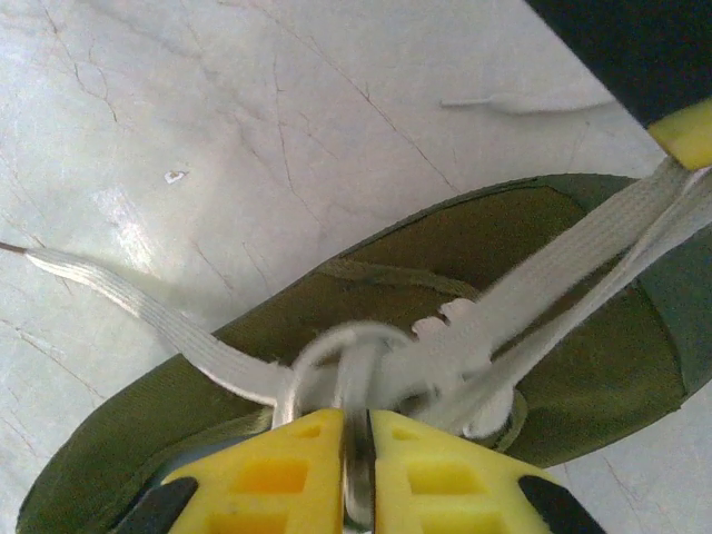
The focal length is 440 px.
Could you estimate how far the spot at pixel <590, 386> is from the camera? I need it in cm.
13.6
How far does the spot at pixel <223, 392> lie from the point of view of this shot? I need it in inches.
6.0
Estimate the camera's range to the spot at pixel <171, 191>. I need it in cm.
19.4
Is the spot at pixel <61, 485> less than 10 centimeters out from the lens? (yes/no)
no
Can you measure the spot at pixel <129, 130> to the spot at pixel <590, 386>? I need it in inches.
8.3
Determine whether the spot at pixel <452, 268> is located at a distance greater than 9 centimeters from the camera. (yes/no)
yes
